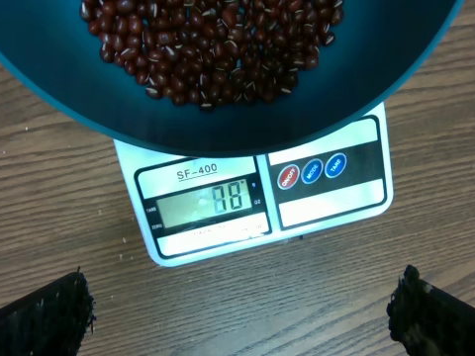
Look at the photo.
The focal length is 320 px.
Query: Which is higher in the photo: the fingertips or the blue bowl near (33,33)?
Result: the blue bowl near (33,33)
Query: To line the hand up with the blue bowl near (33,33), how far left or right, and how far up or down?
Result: left 7.5 cm, up 6.9 cm
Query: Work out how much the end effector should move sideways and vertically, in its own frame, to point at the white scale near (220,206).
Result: left 1.6 cm, down 2.4 cm
